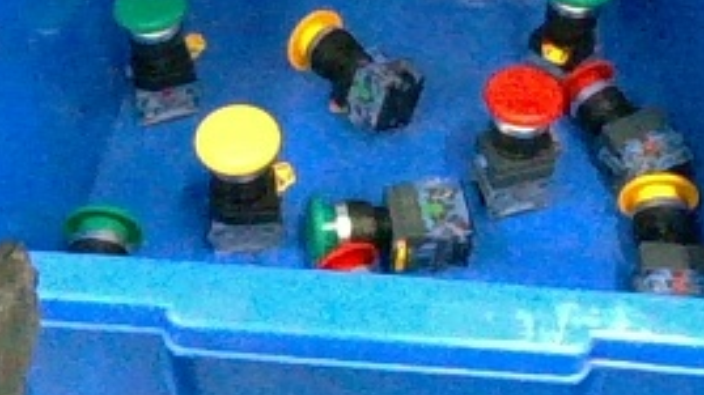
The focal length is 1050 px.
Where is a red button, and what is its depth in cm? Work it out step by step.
Pixel: (524, 100)
Opposite edges: (485, 98), (563, 98)
Span in the image = 563 - 485 = 78 px
True span ≈ 3.9 cm
Depth = focal length · true span / span in the image = 1050 · 3.9 / 78 = 52.5 cm
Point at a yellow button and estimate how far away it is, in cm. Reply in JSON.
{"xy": [236, 139], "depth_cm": 48.8}
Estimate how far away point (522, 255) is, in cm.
51.3
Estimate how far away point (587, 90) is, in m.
0.58
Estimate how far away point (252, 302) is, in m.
0.31
